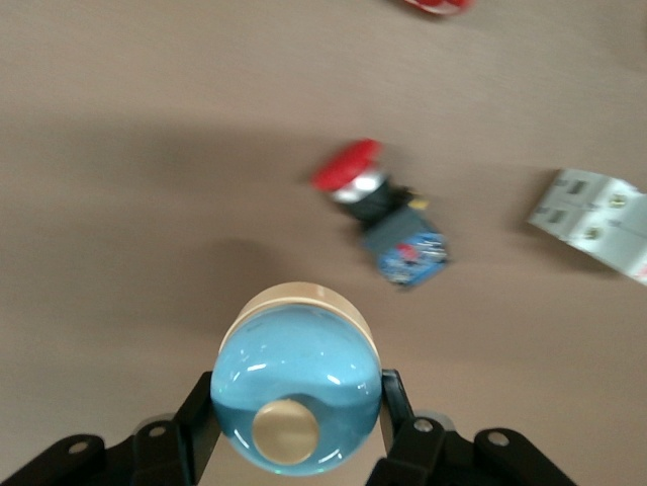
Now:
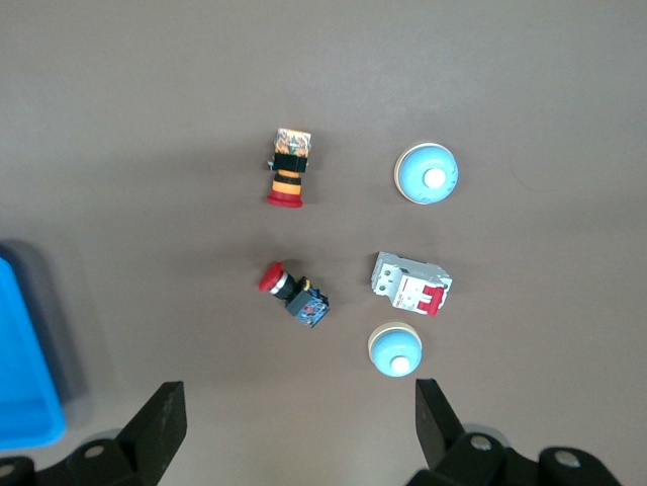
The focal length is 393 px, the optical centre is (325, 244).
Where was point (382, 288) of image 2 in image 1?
[592, 234]
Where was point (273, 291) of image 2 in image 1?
[344, 196]
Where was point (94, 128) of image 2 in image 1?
out of view
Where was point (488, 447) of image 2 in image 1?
on the gripper
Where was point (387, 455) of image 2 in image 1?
out of view
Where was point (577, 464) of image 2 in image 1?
on the gripper
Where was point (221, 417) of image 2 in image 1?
hidden
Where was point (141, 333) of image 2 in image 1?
[42, 239]
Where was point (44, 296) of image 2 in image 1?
out of view
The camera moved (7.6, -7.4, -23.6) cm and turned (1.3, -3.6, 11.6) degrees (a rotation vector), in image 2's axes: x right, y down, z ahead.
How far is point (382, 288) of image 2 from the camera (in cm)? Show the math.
Match in image 1: (592, 234)
Lens distortion: small
Without the rotation = (592, 234) rotated by (-1.3, 3.6, -11.6) degrees = (622, 184)
Shift in x = 622 - 382 = 240 px
Pixels from centre = 622 - 325 = 297 px
Depth = (focal length * move right - pixels from centre * move ahead) / shift = (393 * 7.6 - 297 * (-23.6)) / 240 = (2986.8 - (-7009.2)) / 240 = 9996 / 240 = 41.6 cm
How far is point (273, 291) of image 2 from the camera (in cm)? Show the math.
Match in image 1: (344, 196)
Lens distortion: small
Without the rotation = (344, 196) rotated by (-1.3, 3.6, -11.6) degrees = (359, 199)
Shift in y = 199 - 291 = -92 px
Pixels from centre = 199 - 244 = -45 px
Depth = (focal length * move down - pixels from centre * move ahead) / shift = (393 * (-7.4) - (-45) * (-23.6)) / (-92) = (-2908.2 - 1062) / (-92) = -3970.2 / (-92) = 43.2 cm
